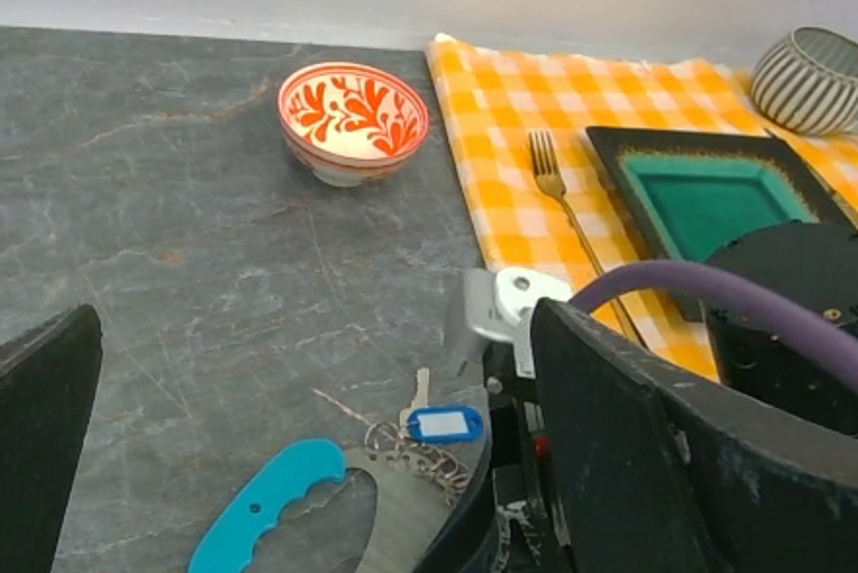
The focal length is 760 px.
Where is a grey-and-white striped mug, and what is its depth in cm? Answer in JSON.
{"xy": [818, 78], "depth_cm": 69.4}
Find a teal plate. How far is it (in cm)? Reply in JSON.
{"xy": [711, 193], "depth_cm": 64.0}
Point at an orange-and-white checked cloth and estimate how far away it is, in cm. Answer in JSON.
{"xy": [497, 171], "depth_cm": 61.7}
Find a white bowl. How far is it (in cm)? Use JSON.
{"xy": [352, 117], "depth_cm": 61.4}
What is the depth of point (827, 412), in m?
0.226
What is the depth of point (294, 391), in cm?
46.5
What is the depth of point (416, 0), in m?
0.731
